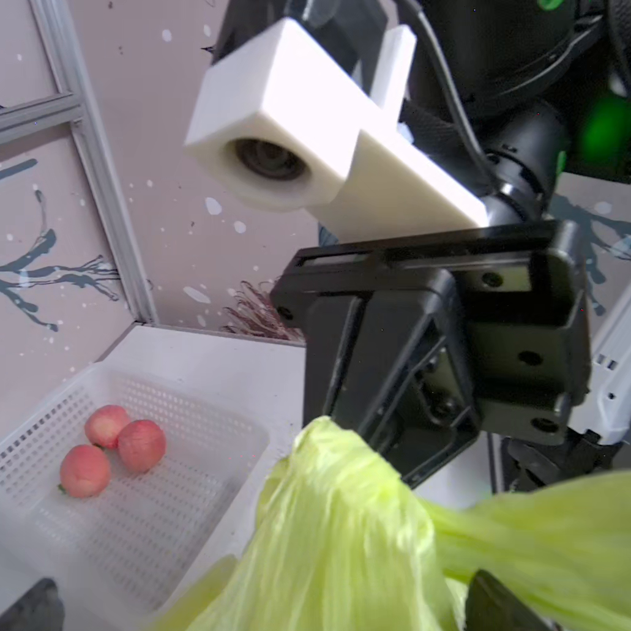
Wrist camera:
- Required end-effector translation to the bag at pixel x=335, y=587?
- Right by 17 millimetres, up by 7 millimetres, back by 4 millimetres.
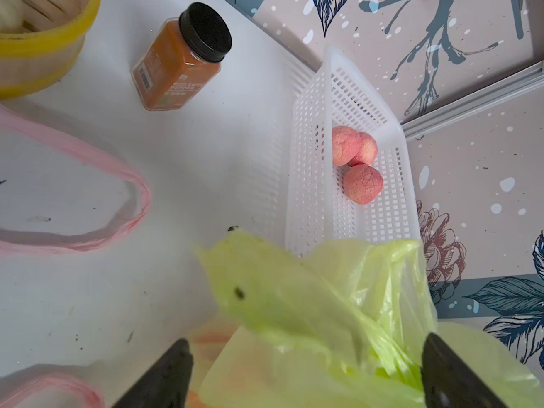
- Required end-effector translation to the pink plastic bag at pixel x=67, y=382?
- Left by 158 millimetres, down by 105 millimetres, forward by 51 millimetres.
